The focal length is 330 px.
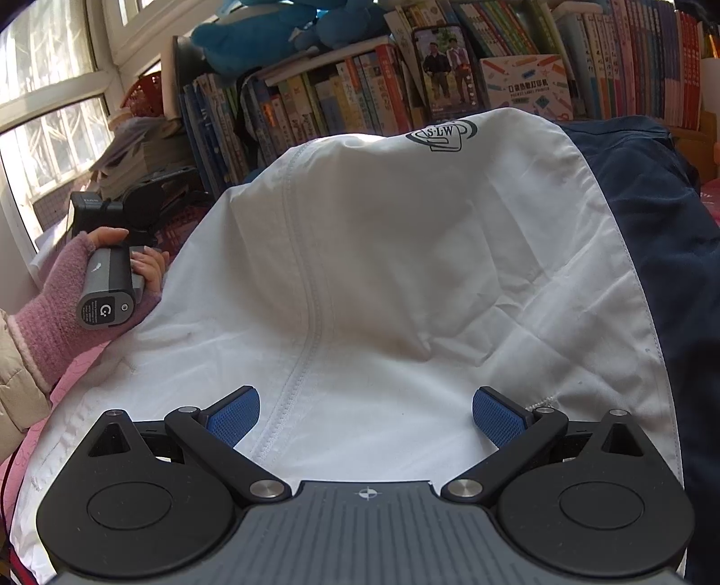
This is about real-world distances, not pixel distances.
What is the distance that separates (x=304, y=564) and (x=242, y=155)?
0.547 meters

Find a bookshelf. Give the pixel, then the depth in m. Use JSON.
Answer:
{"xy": [364, 88], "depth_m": 0.409}

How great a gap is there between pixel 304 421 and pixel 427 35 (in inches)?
19.34

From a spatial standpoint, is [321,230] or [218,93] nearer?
[321,230]

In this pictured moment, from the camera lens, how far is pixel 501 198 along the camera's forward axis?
0.163 metres

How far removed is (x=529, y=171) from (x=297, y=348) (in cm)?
17.1

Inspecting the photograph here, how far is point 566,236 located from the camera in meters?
0.133

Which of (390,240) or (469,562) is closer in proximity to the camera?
(469,562)

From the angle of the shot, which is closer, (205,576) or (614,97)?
(205,576)

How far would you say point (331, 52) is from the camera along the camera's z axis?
37.6 centimetres

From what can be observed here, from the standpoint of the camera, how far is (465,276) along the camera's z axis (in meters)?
0.170

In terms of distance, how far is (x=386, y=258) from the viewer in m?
0.189

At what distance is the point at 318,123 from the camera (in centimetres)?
45.2

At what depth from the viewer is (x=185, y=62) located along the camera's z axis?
1.264 feet

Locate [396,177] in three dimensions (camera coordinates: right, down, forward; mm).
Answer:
(16, -74, 181)

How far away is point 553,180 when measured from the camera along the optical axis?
14.5cm

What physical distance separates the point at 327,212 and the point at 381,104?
1.056 ft

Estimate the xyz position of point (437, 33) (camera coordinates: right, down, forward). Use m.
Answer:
(0.096, -0.384, 0.347)
